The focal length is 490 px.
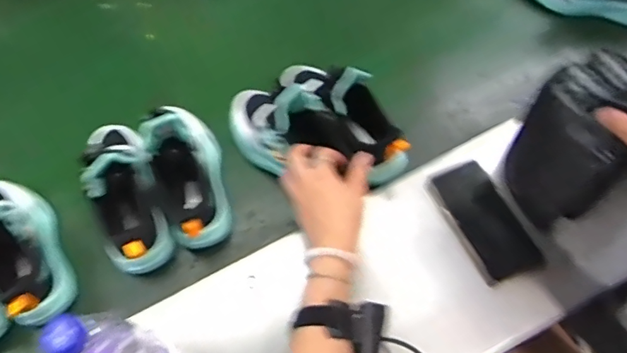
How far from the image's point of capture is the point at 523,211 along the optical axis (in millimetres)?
649

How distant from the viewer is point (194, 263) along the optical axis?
0.63m

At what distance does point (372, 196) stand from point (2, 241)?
49.3 centimetres

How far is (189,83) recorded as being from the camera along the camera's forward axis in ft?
3.37

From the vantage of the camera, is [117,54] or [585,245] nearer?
[585,245]

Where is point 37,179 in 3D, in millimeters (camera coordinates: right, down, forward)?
(-535, 6, 936)

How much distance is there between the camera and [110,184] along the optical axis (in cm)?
62.1

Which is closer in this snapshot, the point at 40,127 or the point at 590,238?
the point at 590,238

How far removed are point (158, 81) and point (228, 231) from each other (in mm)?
503

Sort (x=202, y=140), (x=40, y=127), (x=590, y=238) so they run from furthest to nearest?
(x=40, y=127)
(x=202, y=140)
(x=590, y=238)

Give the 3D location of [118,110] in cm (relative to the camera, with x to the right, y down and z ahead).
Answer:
(-40.4, -13.6, 100.9)

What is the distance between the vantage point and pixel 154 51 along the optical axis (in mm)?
1009

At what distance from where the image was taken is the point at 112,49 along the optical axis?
99.8cm

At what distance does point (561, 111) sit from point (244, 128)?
39.7 cm

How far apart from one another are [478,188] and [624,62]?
230 millimetres

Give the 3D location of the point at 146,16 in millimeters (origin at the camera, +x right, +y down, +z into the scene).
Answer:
(-336, -323, 989)

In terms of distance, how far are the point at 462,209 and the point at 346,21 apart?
458 millimetres

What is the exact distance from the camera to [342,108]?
62.8 centimetres

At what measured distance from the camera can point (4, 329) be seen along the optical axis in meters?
0.59

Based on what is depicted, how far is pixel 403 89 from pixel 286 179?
1.348 ft

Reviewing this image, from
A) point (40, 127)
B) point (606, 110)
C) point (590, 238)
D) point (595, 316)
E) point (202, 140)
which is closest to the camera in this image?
point (606, 110)

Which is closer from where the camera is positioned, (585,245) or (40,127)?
(585,245)

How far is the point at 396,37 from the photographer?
90.2 centimetres
